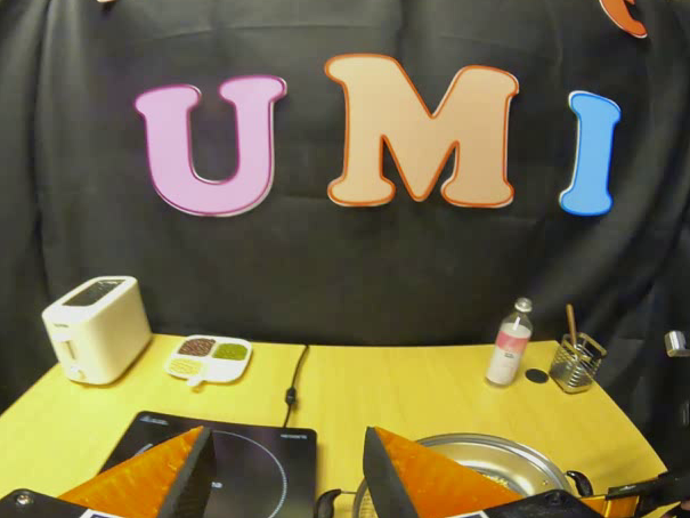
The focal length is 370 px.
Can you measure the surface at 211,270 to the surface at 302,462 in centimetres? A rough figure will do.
45 cm
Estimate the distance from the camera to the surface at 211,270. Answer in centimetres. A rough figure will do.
67 cm
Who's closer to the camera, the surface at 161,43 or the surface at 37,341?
The surface at 161,43
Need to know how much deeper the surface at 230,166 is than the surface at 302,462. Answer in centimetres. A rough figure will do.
24 cm
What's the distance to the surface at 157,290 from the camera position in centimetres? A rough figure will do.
69 cm
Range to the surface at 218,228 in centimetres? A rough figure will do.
64 cm
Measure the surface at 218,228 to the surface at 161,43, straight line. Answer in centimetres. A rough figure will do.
44 cm
